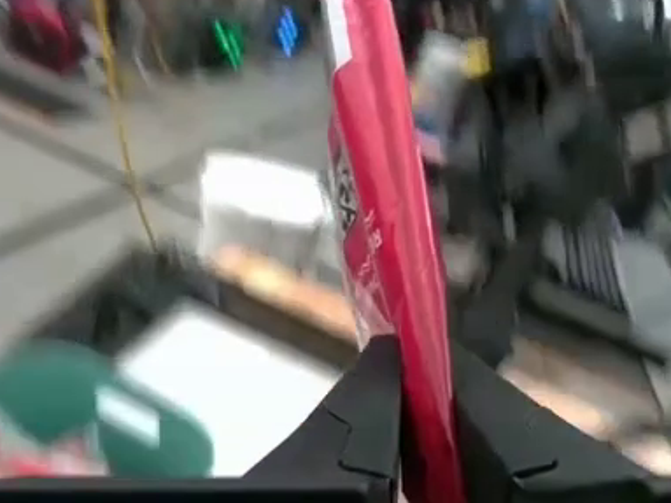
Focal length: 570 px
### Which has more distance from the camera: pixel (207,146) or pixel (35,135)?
pixel (207,146)

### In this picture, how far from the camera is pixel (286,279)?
87 cm

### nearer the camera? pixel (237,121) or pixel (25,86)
pixel (25,86)

